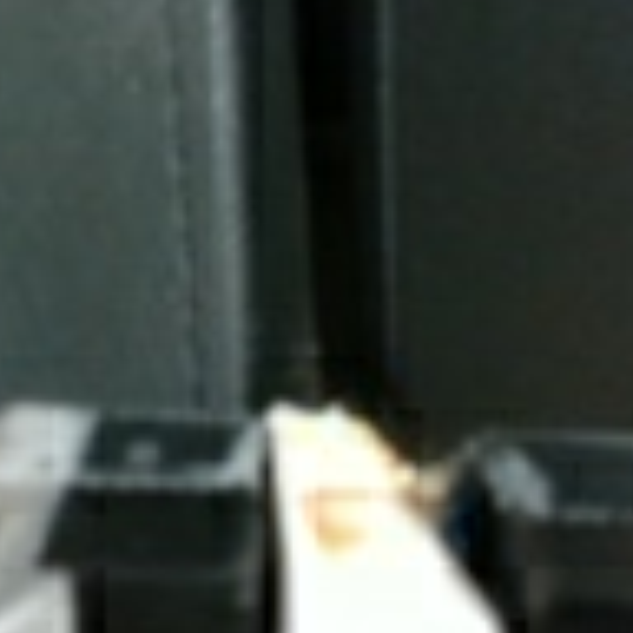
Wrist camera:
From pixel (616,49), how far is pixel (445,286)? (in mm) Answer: Somewhere around 23 mm.
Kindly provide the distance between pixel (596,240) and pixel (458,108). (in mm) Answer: Around 16 mm.
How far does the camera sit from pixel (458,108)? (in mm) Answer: It's 72 mm away.
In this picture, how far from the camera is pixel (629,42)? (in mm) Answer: Approximately 78 mm.
